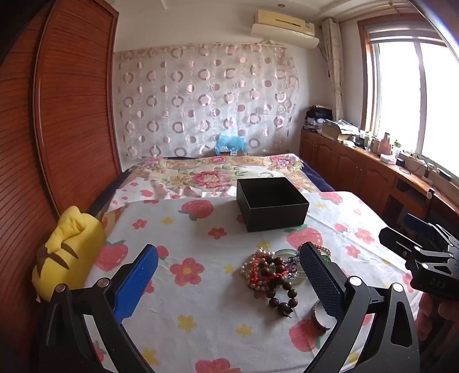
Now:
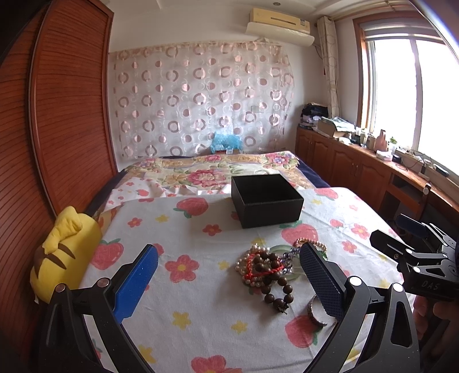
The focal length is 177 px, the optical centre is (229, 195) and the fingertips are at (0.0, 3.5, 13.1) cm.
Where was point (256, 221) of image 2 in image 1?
[262, 225]
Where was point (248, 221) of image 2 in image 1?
[254, 225]
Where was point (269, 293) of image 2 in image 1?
[273, 297]
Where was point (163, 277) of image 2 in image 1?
[168, 280]
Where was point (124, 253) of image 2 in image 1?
[128, 255]
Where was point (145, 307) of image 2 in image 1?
[150, 309]
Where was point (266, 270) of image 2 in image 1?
[271, 275]
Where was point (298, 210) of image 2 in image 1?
[303, 214]
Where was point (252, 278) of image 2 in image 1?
[257, 282]
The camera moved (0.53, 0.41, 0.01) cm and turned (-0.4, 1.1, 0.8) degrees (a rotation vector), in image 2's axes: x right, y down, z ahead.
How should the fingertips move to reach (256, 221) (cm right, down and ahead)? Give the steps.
In image 1: (262, 225)
Lens distortion: small
Without the rotation = (262, 225) rotated by (0.4, -1.1, -0.8) degrees = (259, 223)
Disparity in x = 259 - 256 = 3 px, too small to triangulate
Depth by eye ≈ 33.9 cm
Right of the camera ≈ 5.4 cm
Down from the camera ≈ 5.2 cm
Offset = (right, down, depth) - fingertips = (5.4, 5.2, 33.9) - (0.0, 3.5, 13.1) = (5.4, 1.7, 20.8) cm
Between the fingers? no
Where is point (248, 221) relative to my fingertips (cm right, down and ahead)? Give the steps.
In image 1: (254, 225)
Lens distortion: small
Without the rotation = (254, 225) rotated by (0.4, -1.1, -0.8) degrees = (251, 223)
Disparity in x = 251 - 248 = 3 px, too small to triangulate
Depth by eye ≈ 33.6 cm
Right of the camera ≈ 3.7 cm
Down from the camera ≈ 5.1 cm
Offset = (right, down, depth) - fingertips = (3.7, 5.1, 33.6) - (0.0, 3.5, 13.1) = (3.7, 1.6, 20.5) cm
Between the fingers? no
